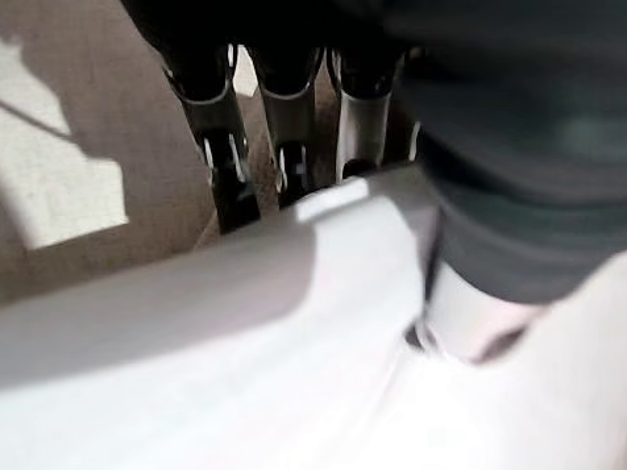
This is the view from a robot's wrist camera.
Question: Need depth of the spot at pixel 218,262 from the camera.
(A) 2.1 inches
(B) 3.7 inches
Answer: B

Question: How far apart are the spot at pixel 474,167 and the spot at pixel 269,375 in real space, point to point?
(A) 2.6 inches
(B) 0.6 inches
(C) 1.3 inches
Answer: A

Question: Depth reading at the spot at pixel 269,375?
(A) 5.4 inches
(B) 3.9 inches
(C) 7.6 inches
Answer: B

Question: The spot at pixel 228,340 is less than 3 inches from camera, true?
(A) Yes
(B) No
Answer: B

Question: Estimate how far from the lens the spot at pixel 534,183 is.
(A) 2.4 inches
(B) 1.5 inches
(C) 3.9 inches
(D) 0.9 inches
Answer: A

